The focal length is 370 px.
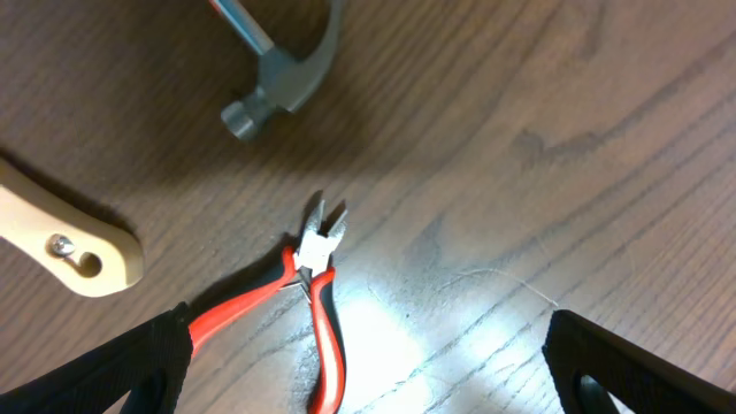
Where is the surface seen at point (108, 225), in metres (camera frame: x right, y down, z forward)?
(-0.107, 0.009, 0.155)

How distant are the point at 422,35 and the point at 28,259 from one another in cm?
19.4

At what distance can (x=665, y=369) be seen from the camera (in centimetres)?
6.3

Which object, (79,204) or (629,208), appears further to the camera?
(629,208)

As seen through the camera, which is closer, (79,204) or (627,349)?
(627,349)

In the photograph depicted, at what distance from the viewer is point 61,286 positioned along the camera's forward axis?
16.1 cm

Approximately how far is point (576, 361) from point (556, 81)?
13.3 centimetres

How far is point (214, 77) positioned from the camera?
15.4 cm

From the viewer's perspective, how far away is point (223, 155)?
0.523ft

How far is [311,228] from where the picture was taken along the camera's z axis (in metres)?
0.165

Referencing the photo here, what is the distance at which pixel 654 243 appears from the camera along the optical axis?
18.7 cm

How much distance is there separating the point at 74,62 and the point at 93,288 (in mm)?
91

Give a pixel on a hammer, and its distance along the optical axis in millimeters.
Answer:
(289,74), 143 millimeters

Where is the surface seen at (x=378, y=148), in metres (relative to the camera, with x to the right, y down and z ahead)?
(0.006, -0.025, 0.166)

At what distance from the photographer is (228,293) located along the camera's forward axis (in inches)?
6.63

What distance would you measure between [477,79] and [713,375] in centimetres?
20.8

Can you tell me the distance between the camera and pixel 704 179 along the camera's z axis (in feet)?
0.605

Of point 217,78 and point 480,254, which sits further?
point 480,254
